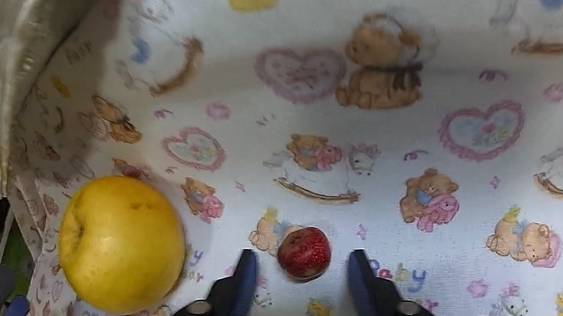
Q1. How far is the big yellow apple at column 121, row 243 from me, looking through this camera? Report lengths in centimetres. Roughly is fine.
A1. 11 centimetres.

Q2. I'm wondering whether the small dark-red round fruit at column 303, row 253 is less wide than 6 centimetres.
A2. Yep.

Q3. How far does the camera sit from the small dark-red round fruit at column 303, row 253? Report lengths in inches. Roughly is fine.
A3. 5 inches.

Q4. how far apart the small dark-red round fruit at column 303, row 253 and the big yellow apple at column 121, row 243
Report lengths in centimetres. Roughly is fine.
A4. 9 centimetres.

